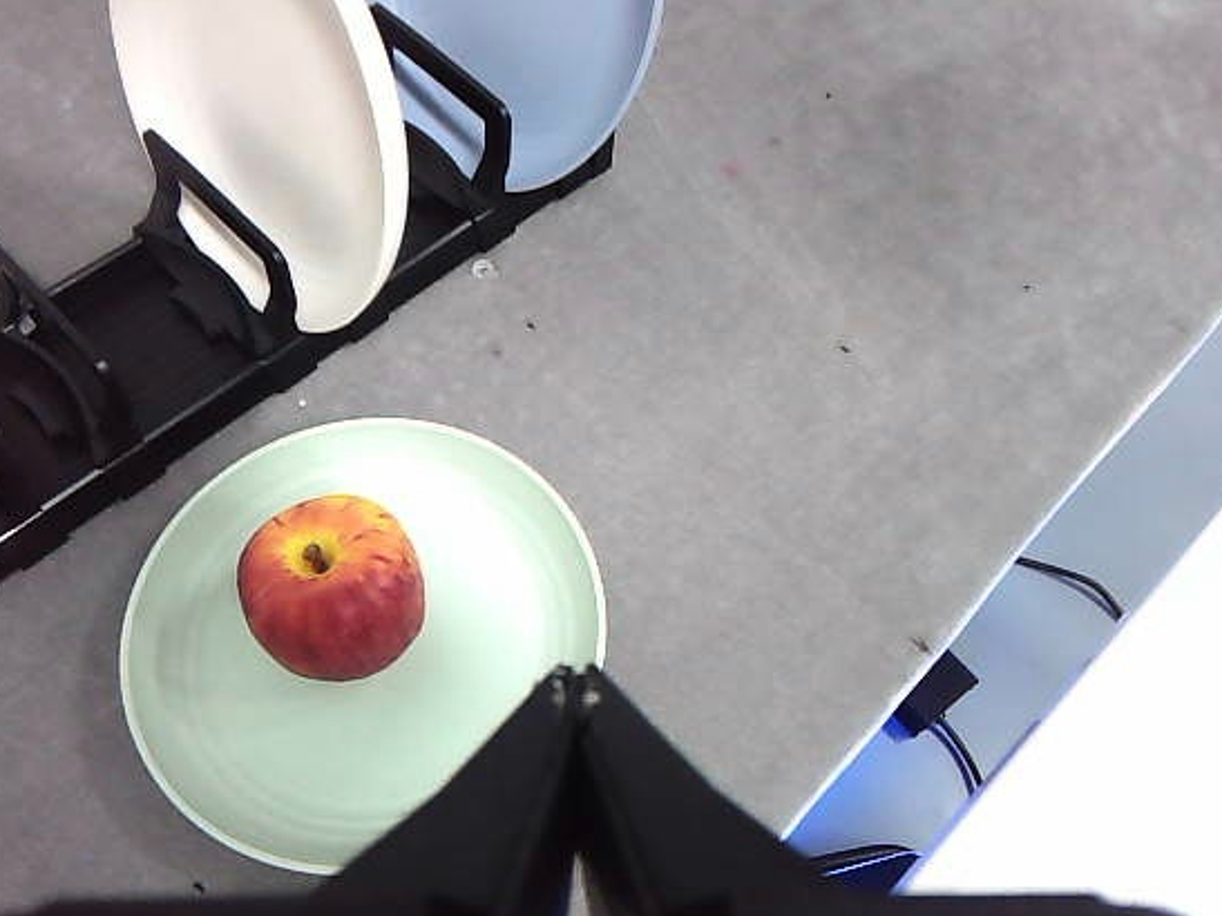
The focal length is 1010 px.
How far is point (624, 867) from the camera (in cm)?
8.8
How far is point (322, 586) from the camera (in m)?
0.384
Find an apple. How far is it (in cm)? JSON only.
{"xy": [327, 573], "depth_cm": 38.8}
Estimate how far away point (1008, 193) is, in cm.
58.2
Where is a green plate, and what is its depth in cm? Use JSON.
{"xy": [298, 771], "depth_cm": 41.6}
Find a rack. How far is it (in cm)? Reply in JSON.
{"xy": [94, 409], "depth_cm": 46.3}
